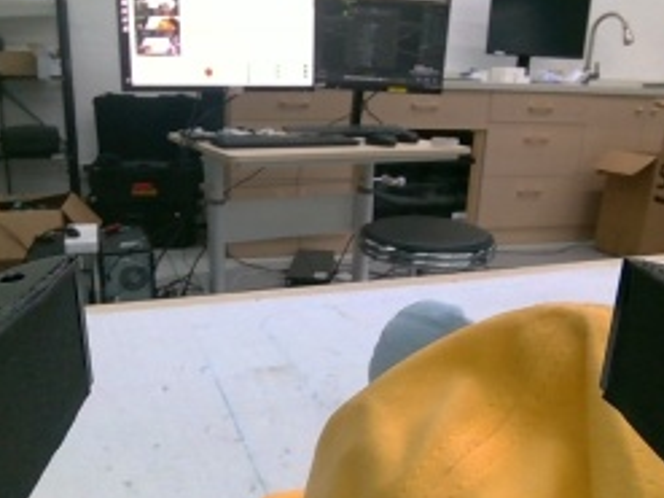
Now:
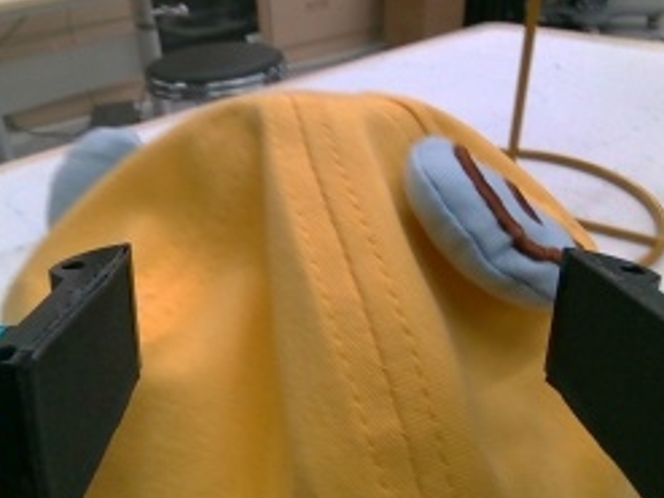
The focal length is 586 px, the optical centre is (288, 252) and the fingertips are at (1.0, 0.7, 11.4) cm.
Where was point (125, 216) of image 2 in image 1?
[451, 373]
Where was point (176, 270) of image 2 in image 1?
[492, 427]
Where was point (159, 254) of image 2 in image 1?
[478, 410]
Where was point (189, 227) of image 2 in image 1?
[505, 395]
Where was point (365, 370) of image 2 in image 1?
out of view
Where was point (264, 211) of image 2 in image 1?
[586, 399]
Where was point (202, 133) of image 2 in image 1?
[529, 325]
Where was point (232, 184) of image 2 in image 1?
[551, 370]
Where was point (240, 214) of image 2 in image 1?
[554, 395]
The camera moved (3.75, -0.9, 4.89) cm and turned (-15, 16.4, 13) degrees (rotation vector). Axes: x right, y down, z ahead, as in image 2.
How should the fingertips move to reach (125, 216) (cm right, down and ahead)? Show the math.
Same point in image 1: (451, 373)
Lens distortion: small
With the camera's turn undone = (451, 373) rotated by (15, -16.4, -13) degrees = (283, 197)
Disparity in x = 283 - 125 = 158 px
Pixels from centre = 283 - 288 = -5 px
Depth = (focal length · move right - pixels from centre · move ahead) / disparity = (586 · 3.75 - (-5) · 4.89) / 158 = (2197.5 - (-24.45)) / 158 = 2221.95 / 158 = 14.1 cm
Right of the camera = (x - centre x) · depth / focal length = (125 - 288) · 14.1 / 586 = -3.9 cm
Down from the camera = (y - centre y) · depth / focal length = (216 - 252) · 14.1 / 586 = -0.9 cm
Offset = (right, down, depth) - fingertips = (-3.9, -0.9, 14.1) - (1.0, 0.7, 11.4) = (-4.9, -1.6, 2.7) cm
Between the fingers? no
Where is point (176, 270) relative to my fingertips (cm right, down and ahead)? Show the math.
Same point in image 1: (492, 427)
Lens distortion: small
With the camera's turn undone = (492, 427) rotated by (15, -16.4, -13) degrees = (327, 236)
Disparity in x = 327 - 176 = 151 px
Pixels from centre = 327 - 288 = 39 px
Depth = (focal length · move right - pixels from centre · move ahead) / disparity = (586 · 3.75 - 39 · 4.89) / 151 = (2197.5 - 190.71) / 151 = 2006.79 / 151 = 13.3 cm
Right of the camera = (x - centre x) · depth / focal length = (176 - 288) · 13.3 / 586 = -2.5 cm
Down from the camera = (y - centre y) · depth / focal length = (270 - 252) · 13.3 / 586 = 0.4 cm
Offset = (right, down, depth) - fingertips = (-2.5, 0.4, 13.3) - (1.0, 0.7, 11.4) = (-3.5, -0.3, 1.9) cm
Between the fingers? no
